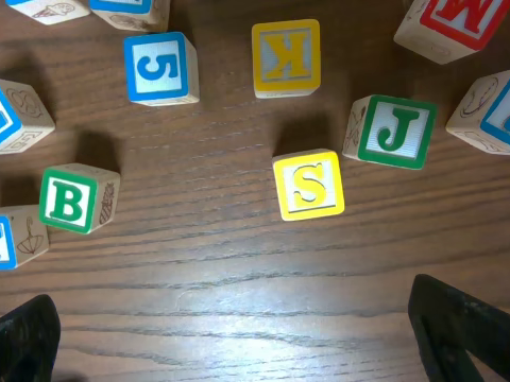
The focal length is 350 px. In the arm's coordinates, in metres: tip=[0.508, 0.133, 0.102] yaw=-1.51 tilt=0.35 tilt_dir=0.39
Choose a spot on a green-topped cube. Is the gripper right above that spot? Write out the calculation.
Green-topped cube: at (390, 126)
Where the gripper would land: (245, 232)
Error right in the picture ≈ 0.067 m
Error up in the picture ≈ 0.057 m
Picture right, in the arm's axes = (cos(yaw), sin(yaw)) = (cos(-1.51), sin(-1.51)) = (0.061, -0.998)
Picture up, in the arm's axes = (-sin(yaw), cos(yaw)) = (0.998, 0.061)
Move = error right * picture right + error up * picture up = 0.067 * (0.061, -0.998) + 0.057 * (0.998, 0.061) = (0.061, -0.063) m
New position = tip + move = (0.508, 0.133) + (0.061, -0.063) = (0.569, 0.070) m
Length of the move = sqrt(0.061^2 + (-0.063)^2) = 0.088 m
Lined up (within 0.02 m)? 0.088 >= 0.02, so no
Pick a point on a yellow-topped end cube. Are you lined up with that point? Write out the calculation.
Yellow-topped end cube: at (307, 169)
Where the gripper would land: (245, 232)
Error right in the picture ≈ 0.030 m
Error up in the picture ≈ 0.038 m
Picture right, in the arm's axes = (cos(yaw), sin(yaw)) = (cos(-1.51), sin(-1.51)) = (0.061, -0.998)
Picture up, in the arm's axes = (-sin(yaw), cos(yaw)) = (0.998, 0.061)
Move = error right * picture right + error up * picture up = 0.030 * (0.061, -0.998) + 0.038 * (0.998, 0.061) = (0.040, -0.028) m
New position = tip + move = (0.508, 0.133) + (0.040, -0.028) = (0.548, 0.105) m
Length of the move = sqrt(0.040^2 + (-0.028)^2) = 0.049 m
Lined up (within 0.02 m)? 0.049 >= 0.02, so no
